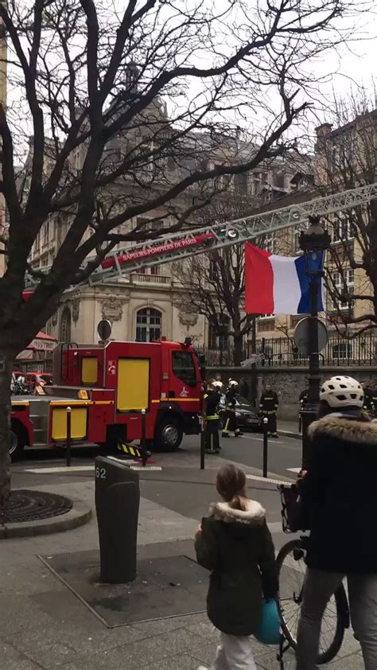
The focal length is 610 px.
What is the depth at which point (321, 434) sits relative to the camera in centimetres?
323

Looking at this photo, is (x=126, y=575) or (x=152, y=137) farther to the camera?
(x=152, y=137)

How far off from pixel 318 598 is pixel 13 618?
2539 millimetres

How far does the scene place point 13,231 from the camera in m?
8.13

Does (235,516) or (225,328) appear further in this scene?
(225,328)

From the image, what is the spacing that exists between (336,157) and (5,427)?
18.4m

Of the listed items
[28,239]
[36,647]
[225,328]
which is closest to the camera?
[36,647]

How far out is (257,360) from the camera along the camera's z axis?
3008 centimetres

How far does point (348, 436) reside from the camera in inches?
125

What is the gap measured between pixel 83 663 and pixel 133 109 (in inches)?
278

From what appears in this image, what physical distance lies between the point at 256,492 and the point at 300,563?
20.6ft

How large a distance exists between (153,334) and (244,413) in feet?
68.4

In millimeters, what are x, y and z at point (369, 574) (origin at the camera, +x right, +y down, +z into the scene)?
(936, 1240, 3170)

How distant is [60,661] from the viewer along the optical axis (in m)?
3.98

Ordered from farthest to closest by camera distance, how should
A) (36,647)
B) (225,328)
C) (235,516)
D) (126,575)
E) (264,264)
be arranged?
(225,328), (264,264), (126,575), (36,647), (235,516)

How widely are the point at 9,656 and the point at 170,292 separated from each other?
40004 millimetres

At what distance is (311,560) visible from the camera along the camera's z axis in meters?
3.23

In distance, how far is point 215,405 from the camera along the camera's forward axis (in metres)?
15.7

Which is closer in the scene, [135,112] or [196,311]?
[135,112]

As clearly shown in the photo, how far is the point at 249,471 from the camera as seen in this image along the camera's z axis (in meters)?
13.1

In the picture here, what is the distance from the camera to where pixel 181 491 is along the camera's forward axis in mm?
10414

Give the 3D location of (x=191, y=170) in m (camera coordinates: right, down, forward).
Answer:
(0.05, -3.08, 11.51)

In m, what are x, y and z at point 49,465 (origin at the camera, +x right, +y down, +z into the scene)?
(-2.94, 2.75, 12.98)
